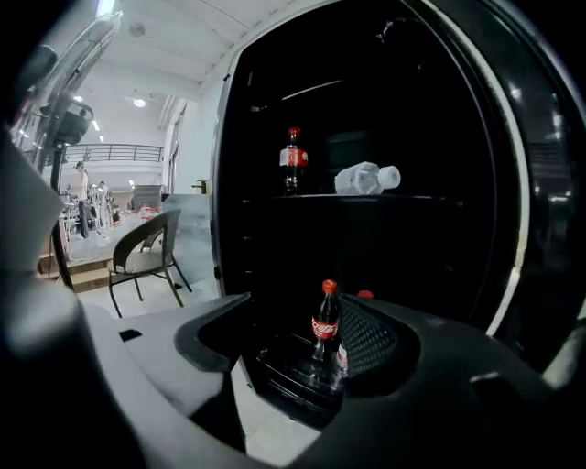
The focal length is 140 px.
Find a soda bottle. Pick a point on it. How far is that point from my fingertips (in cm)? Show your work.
Where the fingertips would meet: pixel (286, 295), depth ~ 10.7 cm
Soda bottle: pixel (294, 158), depth ~ 26.2 cm
Forward = object depth - fingertip depth = 26.2 - 10.7 = 15.5 cm
Right of the fingertips ~ 0.6 cm
Down from the fingertips ~ -19.8 cm
Distance = sqrt(forward**2 + right**2 + down**2) = sqrt(15.5**2 + 0.6**2 + (-19.8)**2) = 25.2 cm
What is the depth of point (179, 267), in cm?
101.4
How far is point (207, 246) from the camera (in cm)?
124.7
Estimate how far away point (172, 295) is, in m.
0.883
